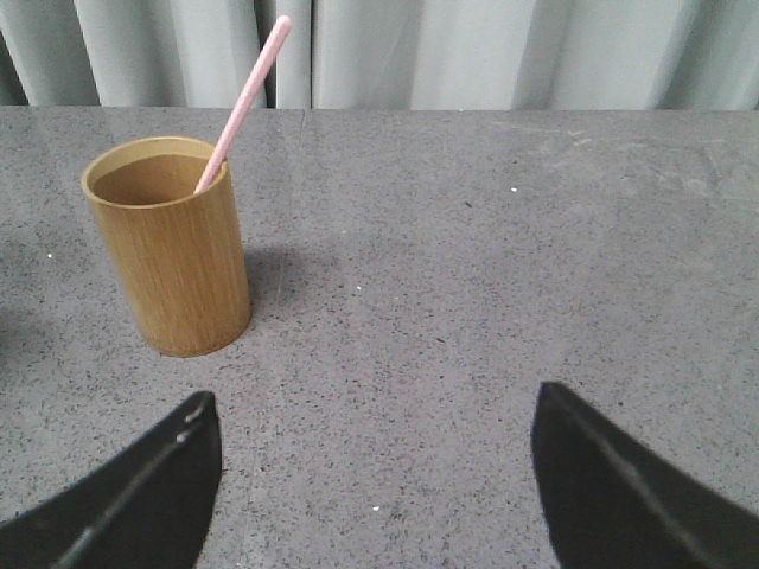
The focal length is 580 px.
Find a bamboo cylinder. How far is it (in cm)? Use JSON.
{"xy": [172, 240], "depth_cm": 33.5}
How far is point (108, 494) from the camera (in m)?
0.076
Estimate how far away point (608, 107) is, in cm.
71.8
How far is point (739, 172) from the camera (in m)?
0.601
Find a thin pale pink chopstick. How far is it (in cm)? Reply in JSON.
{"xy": [282, 24], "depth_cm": 31.2}
